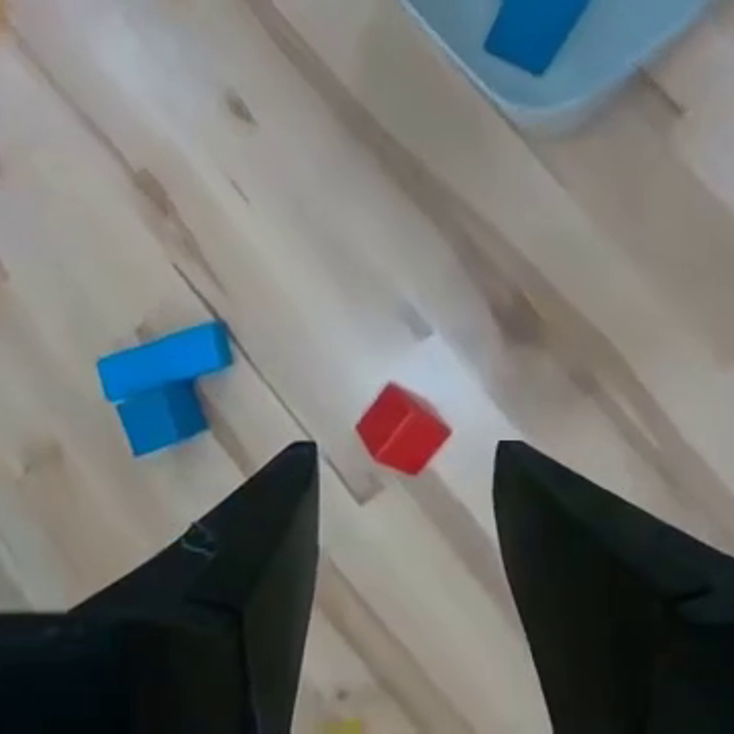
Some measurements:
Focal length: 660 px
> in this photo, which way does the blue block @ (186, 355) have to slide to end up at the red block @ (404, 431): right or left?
right
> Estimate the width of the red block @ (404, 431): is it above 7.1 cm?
no
